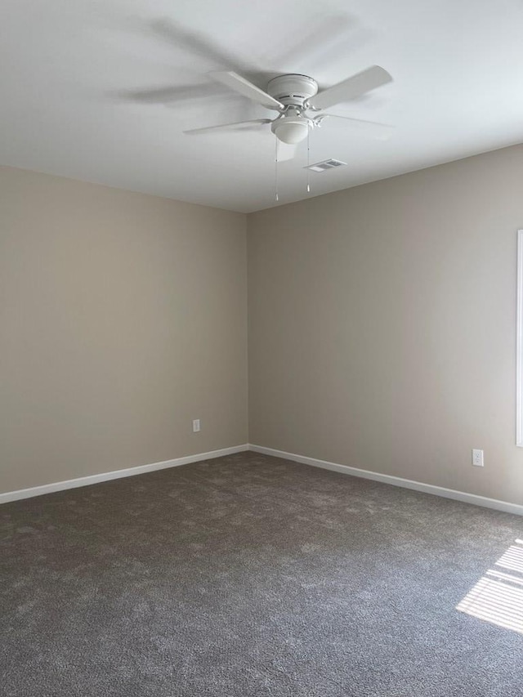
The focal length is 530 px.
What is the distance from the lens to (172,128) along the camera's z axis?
3.29 m

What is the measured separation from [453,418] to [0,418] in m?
3.49

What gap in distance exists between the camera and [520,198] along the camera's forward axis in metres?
3.67

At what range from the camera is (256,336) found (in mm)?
5766

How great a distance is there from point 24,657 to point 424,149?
3.72 meters

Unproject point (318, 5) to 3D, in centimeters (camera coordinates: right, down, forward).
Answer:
(22, -133, 206)

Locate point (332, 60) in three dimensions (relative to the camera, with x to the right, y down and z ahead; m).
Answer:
(0.33, -1.34, 2.47)

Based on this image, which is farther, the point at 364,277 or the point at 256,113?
the point at 364,277

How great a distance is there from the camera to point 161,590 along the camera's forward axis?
271 cm

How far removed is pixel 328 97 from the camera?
2.49m

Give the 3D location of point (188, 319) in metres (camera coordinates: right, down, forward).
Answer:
(-0.73, -0.29, 5.32)

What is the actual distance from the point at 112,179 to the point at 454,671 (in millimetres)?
4101

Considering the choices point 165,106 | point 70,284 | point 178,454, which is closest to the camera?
point 165,106

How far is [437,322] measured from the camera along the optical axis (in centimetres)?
417

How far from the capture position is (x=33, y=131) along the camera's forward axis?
11.0 feet

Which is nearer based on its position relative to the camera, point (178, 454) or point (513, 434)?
point (513, 434)

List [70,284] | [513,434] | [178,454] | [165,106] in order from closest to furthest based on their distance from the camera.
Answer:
[165,106] < [513,434] < [70,284] < [178,454]

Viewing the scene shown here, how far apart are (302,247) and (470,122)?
2190 millimetres

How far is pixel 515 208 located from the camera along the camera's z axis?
12.1 ft

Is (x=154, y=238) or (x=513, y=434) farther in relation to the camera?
(x=154, y=238)

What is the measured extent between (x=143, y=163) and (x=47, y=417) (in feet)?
7.11

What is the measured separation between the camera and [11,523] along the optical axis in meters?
3.67

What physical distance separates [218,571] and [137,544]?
0.65 m
